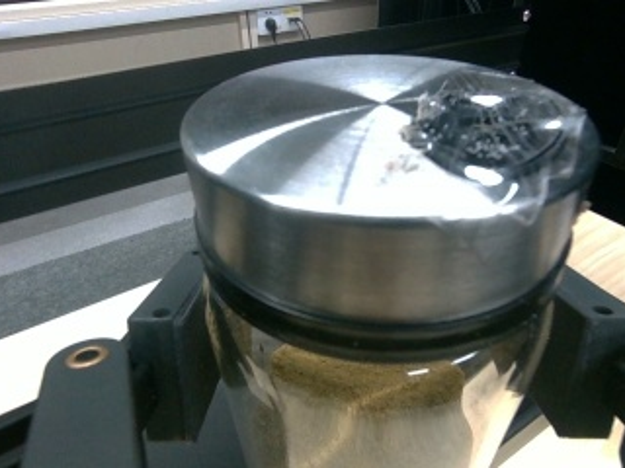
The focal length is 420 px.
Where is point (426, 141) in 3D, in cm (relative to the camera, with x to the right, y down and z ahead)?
(1.7, -1.3, 6.1)

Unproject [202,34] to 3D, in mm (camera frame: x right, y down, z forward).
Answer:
(-357, -651, 1377)

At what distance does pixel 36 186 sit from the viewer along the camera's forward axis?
0.764 feet

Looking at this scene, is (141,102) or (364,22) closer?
(141,102)

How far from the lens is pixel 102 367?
0.211 feet

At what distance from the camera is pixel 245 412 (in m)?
0.079

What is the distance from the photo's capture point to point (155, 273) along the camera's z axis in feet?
4.688

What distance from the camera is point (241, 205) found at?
5.4cm

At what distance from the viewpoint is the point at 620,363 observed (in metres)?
0.070

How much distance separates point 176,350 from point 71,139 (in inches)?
7.91

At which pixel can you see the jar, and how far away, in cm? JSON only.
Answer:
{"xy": [374, 389], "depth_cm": 6.1}

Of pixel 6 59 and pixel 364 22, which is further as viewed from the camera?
pixel 364 22

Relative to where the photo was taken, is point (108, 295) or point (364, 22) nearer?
point (108, 295)

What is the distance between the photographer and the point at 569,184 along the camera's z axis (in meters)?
0.052

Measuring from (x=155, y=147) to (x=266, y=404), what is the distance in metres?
0.215

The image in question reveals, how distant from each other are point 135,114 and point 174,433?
0.203m

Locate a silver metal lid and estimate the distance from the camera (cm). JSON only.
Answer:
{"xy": [374, 155], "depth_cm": 5.9}

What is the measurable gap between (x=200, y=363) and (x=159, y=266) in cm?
146.8

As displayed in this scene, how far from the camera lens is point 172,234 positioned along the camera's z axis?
5.235ft
